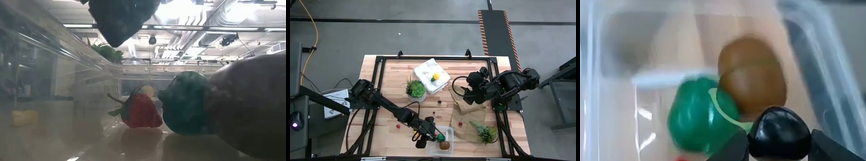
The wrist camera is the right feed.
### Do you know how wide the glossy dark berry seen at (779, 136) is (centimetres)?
2.4 cm

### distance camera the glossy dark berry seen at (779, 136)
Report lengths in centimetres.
10.0 cm

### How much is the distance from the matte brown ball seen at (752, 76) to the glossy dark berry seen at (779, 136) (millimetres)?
100 mm

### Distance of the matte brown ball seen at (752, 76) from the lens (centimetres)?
19.5 cm

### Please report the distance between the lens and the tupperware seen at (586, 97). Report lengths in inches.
5.1 in

